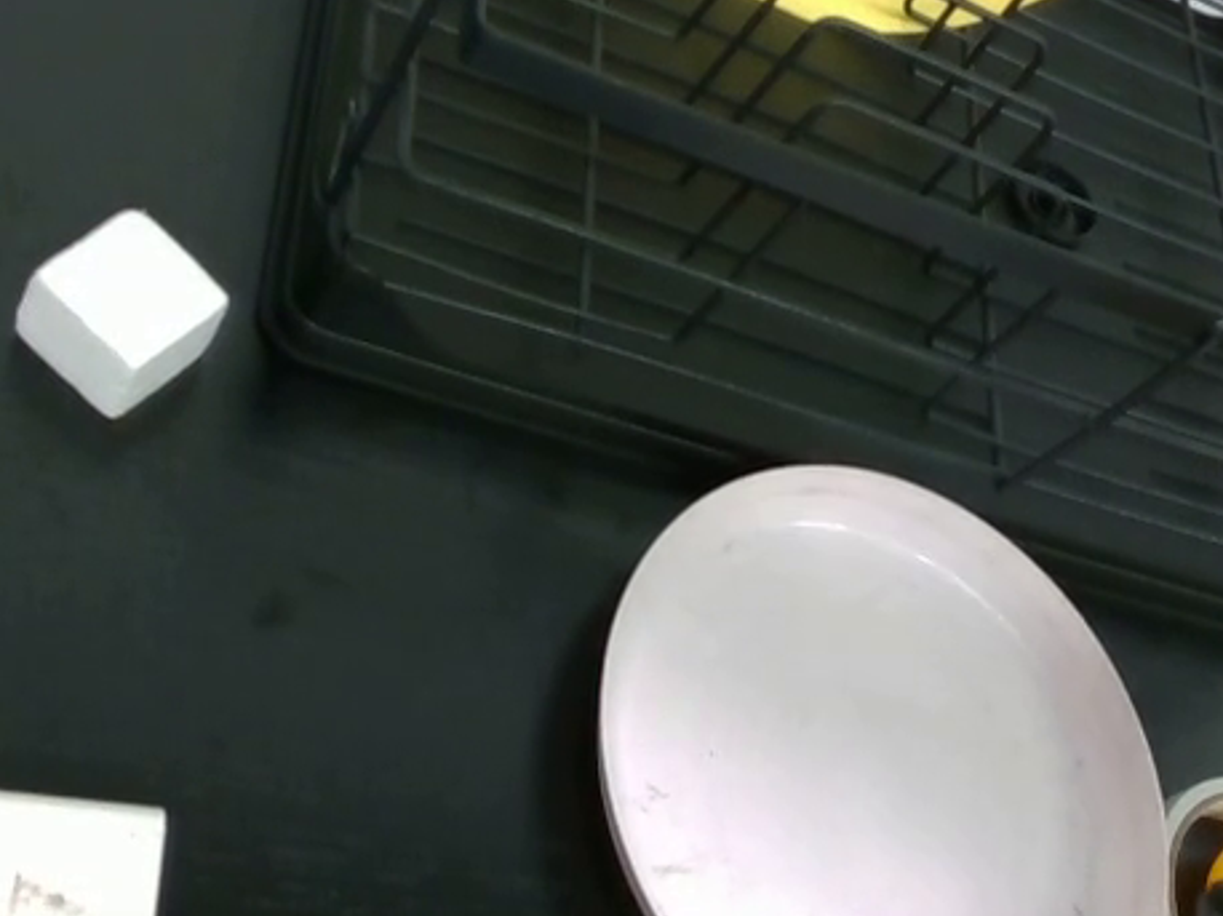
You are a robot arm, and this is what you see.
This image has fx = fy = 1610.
Please work out how wide the white cube at 121,311 is. (Unit: cm) Number only.
=> 4.7
Where along the depth axis is the white charger at 14,914, counting from the camera? (Unit: cm) Number only.
=> 33.9
What distance separates the white cube at 121,311 from the white charger at 14,914? (Unit: cm) Number only.
=> 15.7
